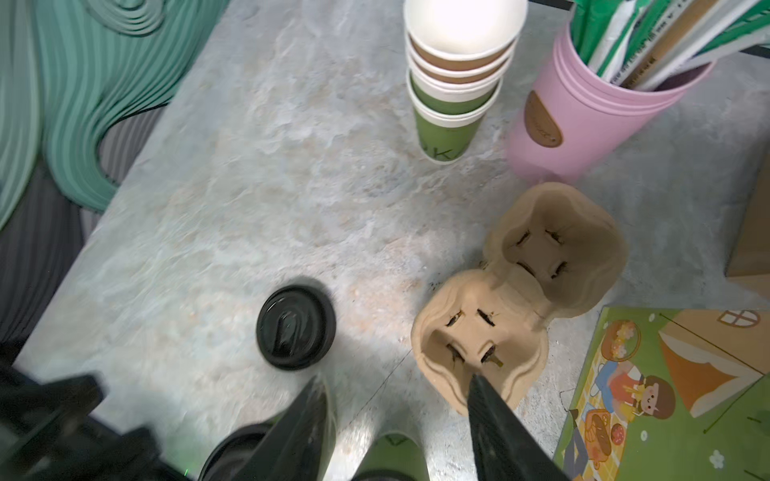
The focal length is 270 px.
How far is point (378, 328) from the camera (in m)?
0.318
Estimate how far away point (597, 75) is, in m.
0.199
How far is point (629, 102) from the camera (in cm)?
19.6
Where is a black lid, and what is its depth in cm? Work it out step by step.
Location: (295, 321)
Opposite edges: (256, 327), (335, 327)
Apparent span = 335 - 256 = 79 px
Real span: about 8.7 cm
Distance = focal length * real span / apparent span = 270 * 8.7 / 79 = 29.7 cm
